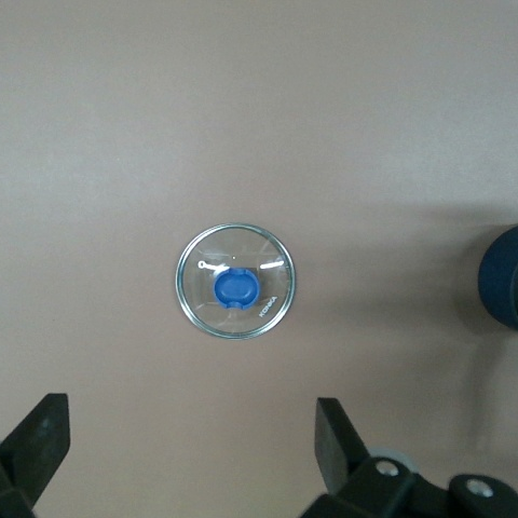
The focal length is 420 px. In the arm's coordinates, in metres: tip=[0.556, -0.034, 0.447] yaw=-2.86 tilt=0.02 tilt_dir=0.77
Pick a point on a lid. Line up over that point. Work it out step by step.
Lid: at (236, 282)
Going straight down, the gripper lands at: (217, 281)
Error right in the image ≈ 0.025 m
Error up in the image ≈ 0.000 m
Image right, in the arm's axes = (cos(yaw), sin(yaw)) = (cos(-2.86), sin(-2.86)) = (-0.961, -0.278)
Image up, in the arm's axes = (-sin(yaw), cos(yaw)) = (0.278, -0.961)
Move = error right * image right + error up * image up = 0.025 * (-0.961, -0.278) + 0.000 * (0.278, -0.961) = (-0.024, -0.007) m
Goal = tip + move = (0.556, -0.034) + (-0.024, -0.007) = (0.532, -0.041) m
Length of the move = sqrt((-0.024)^2 + (-0.007)^2) = 0.025 m
Lined up before moving (within 0.02 m)? 0.025 >= 0.02, so no
